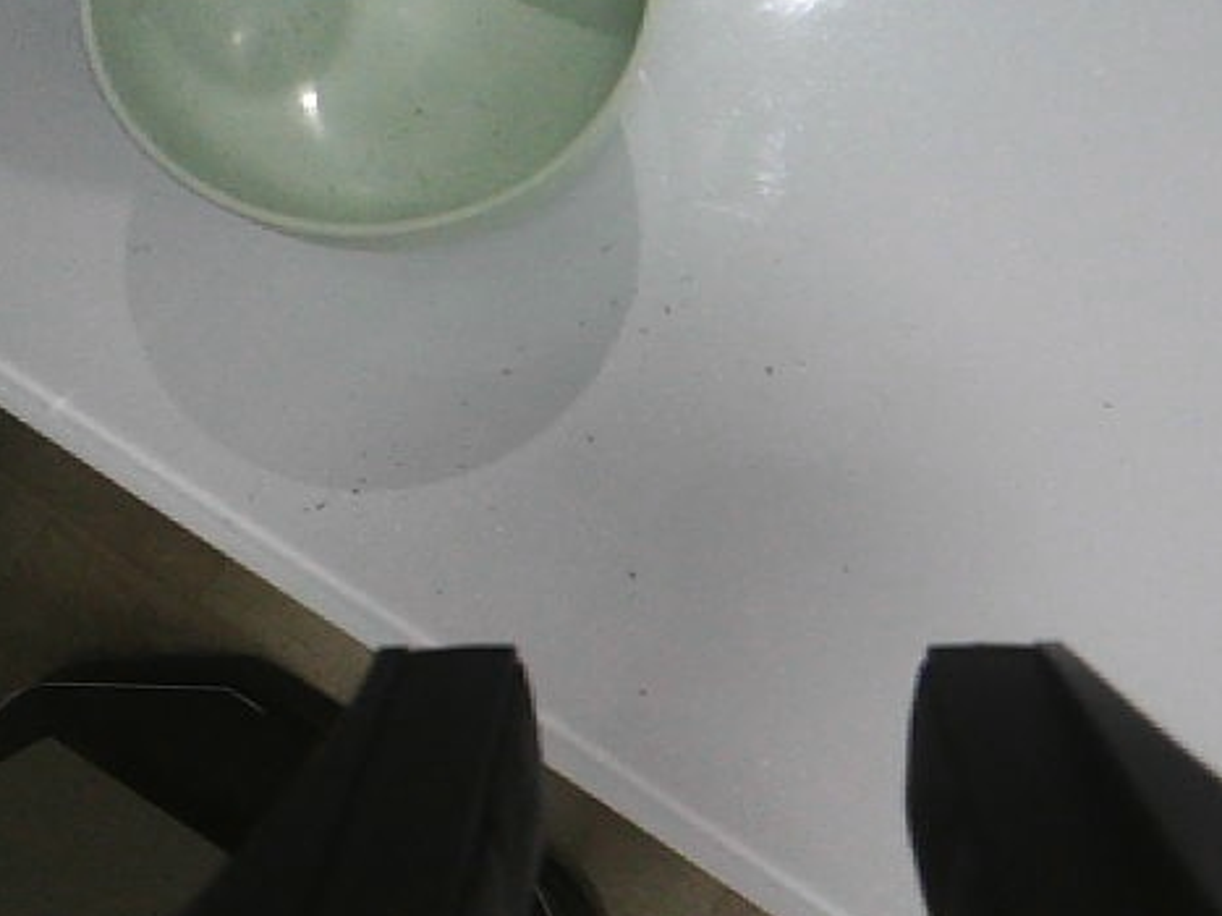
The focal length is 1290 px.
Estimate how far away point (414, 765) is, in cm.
9.4
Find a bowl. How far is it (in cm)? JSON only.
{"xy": [362, 9], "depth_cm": 35.8}
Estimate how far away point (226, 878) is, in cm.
8.3
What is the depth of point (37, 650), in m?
1.11
